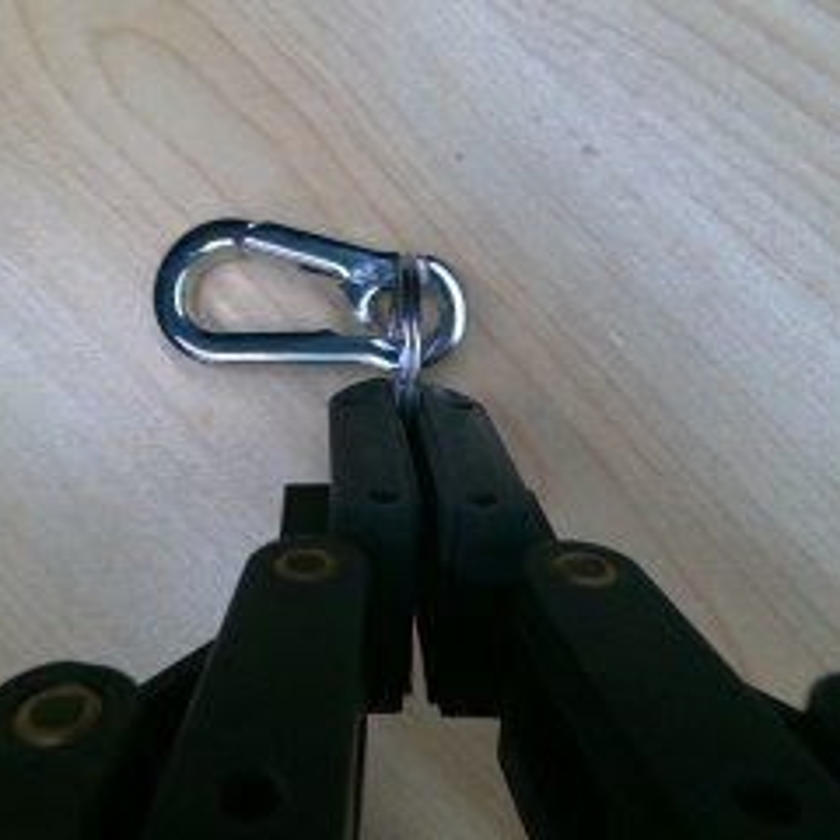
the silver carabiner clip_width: 0.020 m
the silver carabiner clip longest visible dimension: 0.049 m
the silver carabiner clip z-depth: 0.117 m
